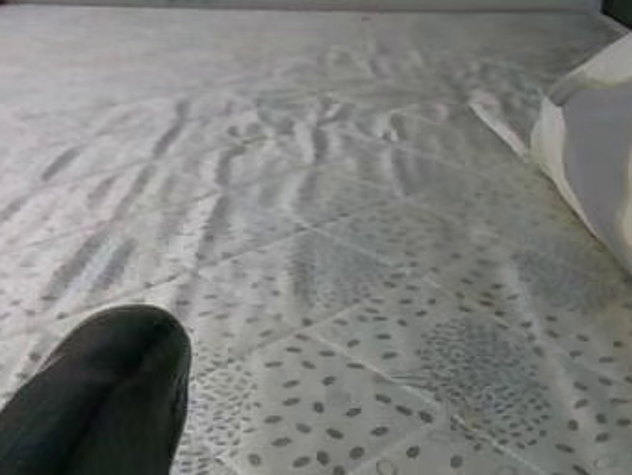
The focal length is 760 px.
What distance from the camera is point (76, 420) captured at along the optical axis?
0.071m

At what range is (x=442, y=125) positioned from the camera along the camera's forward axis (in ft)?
2.549

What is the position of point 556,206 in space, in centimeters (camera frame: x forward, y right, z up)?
(59.3, 19.1, 2.4)

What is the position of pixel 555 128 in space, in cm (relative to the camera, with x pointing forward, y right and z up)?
(62.1, 19.7, 8.9)

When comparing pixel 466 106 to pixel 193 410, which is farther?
pixel 466 106

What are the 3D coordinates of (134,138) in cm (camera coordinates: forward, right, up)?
(73.2, -16.7, 9.0)

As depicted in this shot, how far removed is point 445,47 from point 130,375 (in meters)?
1.066

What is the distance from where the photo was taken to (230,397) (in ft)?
1.196

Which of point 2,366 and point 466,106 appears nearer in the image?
point 2,366

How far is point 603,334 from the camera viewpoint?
0.421 meters

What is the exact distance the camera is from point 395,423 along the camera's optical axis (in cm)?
34.6

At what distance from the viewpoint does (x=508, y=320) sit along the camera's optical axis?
0.435m

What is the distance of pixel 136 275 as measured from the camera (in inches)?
18.98

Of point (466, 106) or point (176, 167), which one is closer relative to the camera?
point (176, 167)

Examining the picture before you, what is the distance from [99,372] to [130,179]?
576 millimetres

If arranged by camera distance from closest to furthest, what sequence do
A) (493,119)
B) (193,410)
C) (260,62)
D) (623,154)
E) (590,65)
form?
1. (193,410)
2. (623,154)
3. (590,65)
4. (493,119)
5. (260,62)

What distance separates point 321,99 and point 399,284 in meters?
0.429

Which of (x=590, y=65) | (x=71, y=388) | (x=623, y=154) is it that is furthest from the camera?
(x=590, y=65)

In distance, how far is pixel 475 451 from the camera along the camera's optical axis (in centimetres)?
32.8

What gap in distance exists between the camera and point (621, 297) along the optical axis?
18.10 inches

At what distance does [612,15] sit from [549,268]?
916 mm

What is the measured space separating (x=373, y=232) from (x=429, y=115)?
0.982 feet

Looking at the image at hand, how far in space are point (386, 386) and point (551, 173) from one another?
33.5 cm
